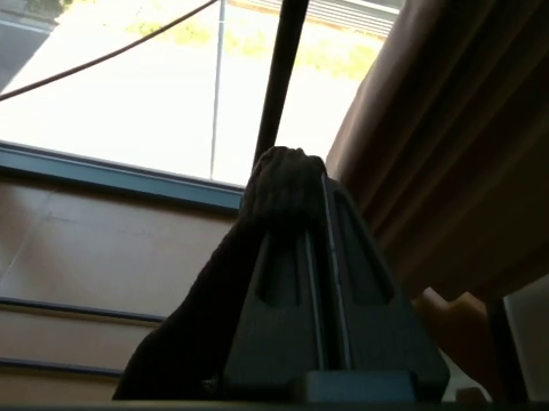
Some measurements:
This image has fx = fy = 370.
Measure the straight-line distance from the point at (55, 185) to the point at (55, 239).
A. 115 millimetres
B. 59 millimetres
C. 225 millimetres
C. 225 millimetres
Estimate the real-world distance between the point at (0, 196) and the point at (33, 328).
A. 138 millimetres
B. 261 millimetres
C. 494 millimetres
C. 494 millimetres
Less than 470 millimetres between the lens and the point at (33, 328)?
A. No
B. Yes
A. No
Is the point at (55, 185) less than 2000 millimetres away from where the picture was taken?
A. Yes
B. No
A. Yes
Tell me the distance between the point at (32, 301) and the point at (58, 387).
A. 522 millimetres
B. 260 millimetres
B. 260 millimetres
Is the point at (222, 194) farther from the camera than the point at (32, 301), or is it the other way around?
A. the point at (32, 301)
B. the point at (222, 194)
B. the point at (222, 194)
